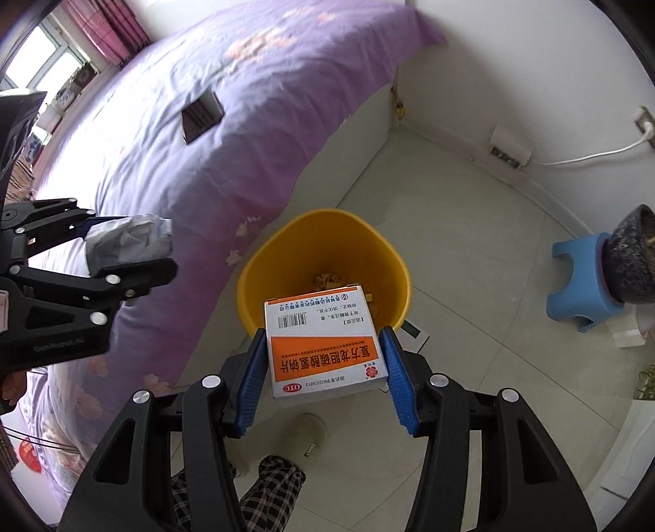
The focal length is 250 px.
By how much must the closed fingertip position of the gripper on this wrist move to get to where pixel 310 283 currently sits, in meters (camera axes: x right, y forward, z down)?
(-0.035, 0.413, -0.005)

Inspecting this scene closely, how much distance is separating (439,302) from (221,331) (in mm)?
565

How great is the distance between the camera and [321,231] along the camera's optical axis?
0.400 meters

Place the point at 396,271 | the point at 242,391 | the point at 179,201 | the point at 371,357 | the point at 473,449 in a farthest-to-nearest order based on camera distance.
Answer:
the point at 473,449
the point at 396,271
the point at 179,201
the point at 371,357
the point at 242,391

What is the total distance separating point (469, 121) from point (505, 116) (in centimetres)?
13.2

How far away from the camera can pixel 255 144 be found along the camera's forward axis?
30.6 centimetres

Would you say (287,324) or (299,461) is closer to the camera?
(287,324)

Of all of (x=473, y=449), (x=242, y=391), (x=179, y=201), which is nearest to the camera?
(x=242, y=391)

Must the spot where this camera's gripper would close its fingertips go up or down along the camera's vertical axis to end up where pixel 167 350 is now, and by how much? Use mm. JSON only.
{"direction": "down", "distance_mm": 89}

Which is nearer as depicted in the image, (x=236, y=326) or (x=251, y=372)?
(x=251, y=372)

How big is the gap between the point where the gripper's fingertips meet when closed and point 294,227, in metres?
0.255

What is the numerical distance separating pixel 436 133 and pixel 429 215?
12.95 inches

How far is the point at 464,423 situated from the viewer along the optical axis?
0.168 ft

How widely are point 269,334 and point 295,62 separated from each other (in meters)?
0.419

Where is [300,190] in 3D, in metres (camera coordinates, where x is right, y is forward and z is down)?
(-0.056, 0.523, -0.169)

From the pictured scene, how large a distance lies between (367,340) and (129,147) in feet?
2.034

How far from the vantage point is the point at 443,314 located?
2.071 feet

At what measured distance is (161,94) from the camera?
0.442 m

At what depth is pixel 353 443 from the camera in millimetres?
571

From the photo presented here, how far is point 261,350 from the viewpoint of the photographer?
99 mm

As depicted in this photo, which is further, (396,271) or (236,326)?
(236,326)

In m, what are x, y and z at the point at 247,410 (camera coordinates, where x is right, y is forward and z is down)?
(-0.026, 0.071, 0.047)

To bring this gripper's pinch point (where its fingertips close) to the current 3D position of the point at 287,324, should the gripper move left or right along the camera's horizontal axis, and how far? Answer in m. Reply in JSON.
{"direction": "left", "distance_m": 0.019}

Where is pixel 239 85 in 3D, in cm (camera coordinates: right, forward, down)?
(-14.5, 31.6, -30.4)

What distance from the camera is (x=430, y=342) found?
2.027 feet

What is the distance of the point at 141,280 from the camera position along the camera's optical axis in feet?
0.352

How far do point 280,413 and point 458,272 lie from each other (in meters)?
0.652
